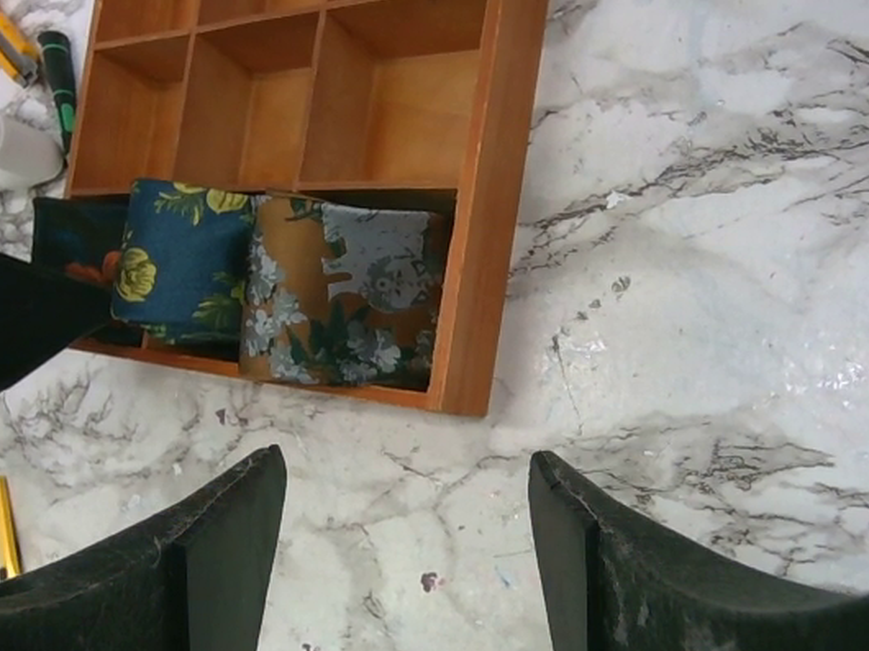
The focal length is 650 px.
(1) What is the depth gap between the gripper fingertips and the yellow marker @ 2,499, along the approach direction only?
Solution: 0.145 meters
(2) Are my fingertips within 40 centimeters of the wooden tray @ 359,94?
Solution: yes
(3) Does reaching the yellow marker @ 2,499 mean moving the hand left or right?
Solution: left
